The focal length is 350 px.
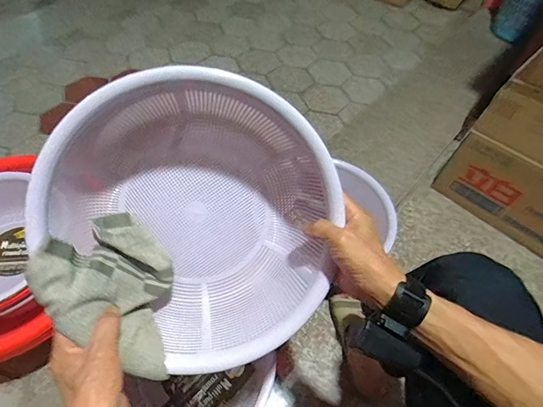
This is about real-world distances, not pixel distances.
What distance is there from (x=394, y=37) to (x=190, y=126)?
1.44m

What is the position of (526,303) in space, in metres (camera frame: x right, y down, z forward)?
(0.289, 0.114, 0.424)

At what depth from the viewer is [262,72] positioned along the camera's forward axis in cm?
141.7

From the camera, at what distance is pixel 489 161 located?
0.97 m

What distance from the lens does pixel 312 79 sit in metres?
1.42

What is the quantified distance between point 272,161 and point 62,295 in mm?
305

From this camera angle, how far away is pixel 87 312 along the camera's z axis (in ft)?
1.25

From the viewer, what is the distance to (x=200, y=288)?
0.52m

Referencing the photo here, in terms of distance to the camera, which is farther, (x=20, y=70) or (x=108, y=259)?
(x=20, y=70)

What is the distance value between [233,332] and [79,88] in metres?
1.22

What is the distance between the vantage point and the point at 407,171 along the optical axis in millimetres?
1125

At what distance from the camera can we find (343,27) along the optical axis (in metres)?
1.59

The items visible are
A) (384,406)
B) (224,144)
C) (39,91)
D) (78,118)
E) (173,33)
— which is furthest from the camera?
(173,33)

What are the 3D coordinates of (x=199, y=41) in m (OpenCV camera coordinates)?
(-0.310, -0.693, 1.484)

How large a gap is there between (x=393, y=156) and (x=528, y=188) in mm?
351

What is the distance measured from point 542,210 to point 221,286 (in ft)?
2.93

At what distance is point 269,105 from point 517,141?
78.2 cm

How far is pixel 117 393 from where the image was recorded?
0.34m

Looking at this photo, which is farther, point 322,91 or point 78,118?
point 322,91

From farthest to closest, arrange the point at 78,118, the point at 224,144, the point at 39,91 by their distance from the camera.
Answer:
the point at 39,91 > the point at 224,144 > the point at 78,118

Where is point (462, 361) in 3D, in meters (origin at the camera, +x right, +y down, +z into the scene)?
(0.188, 0.157, 0.366)

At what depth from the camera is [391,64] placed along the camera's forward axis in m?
1.48

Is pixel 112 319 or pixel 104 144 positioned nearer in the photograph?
pixel 112 319
